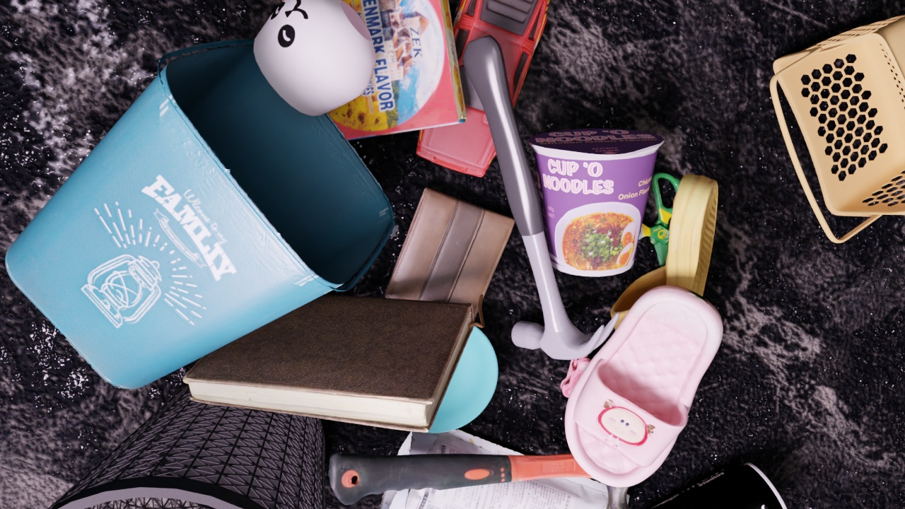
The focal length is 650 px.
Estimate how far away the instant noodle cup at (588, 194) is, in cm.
61.4
